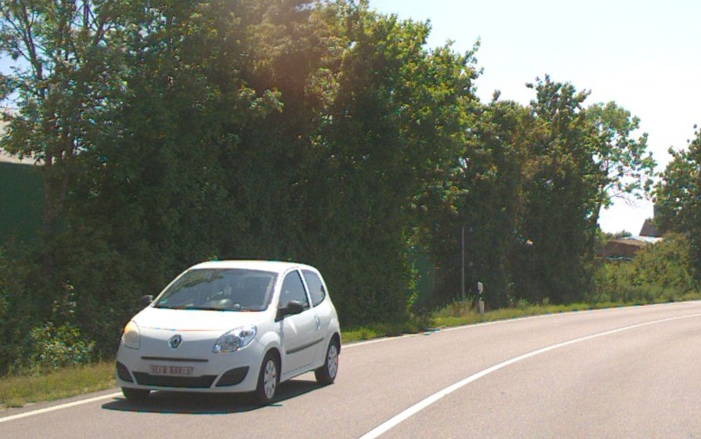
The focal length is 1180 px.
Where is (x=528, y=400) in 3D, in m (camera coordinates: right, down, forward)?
(2.05, 1.99, 13.46)

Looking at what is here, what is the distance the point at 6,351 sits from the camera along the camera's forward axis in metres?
16.3

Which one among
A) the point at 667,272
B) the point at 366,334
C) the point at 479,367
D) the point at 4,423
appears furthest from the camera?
the point at 667,272

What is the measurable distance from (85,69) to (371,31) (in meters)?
11.6

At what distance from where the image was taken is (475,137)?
106 ft

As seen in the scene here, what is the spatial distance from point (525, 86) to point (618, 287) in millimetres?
9805

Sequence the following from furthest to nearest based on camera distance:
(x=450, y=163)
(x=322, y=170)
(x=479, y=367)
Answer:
(x=450, y=163) > (x=322, y=170) > (x=479, y=367)

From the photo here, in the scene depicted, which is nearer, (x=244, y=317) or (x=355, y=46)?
(x=244, y=317)

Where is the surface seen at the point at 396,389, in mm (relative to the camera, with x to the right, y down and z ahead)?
(563, 1990, 14472)

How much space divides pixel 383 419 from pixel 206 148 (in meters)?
11.7

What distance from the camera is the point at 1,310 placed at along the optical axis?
16439 millimetres

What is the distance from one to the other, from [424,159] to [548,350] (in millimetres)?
10080

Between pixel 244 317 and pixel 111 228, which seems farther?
pixel 111 228

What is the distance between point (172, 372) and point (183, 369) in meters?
0.12

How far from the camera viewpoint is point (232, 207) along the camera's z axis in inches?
902

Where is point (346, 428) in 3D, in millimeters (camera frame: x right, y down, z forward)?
(-32, 1866, 11117)

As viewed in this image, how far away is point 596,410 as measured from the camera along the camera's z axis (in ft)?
41.7

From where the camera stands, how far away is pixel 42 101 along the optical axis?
20007 millimetres

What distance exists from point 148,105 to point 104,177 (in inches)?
54.3

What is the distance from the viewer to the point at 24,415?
11.8m

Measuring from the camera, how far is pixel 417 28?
30.9m

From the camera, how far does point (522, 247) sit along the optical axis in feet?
140

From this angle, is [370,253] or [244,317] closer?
[244,317]
